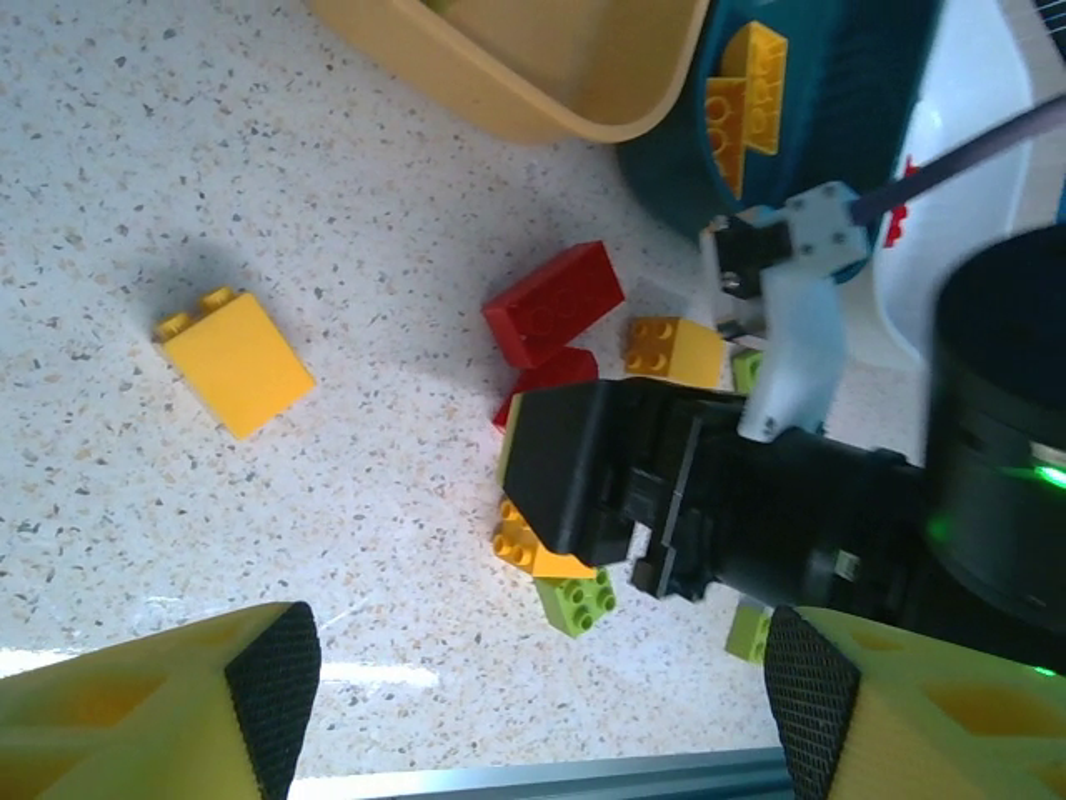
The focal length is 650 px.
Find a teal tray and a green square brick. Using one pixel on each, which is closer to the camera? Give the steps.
Teal tray: at (856, 50), depth ~ 40.5 cm
Green square brick: at (575, 600), depth ~ 31.6 cm
Comparison: 31.6 < 40.5
Closer: green square brick
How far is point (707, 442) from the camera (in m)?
0.188
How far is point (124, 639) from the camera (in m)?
0.223
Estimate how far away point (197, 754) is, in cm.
6.2
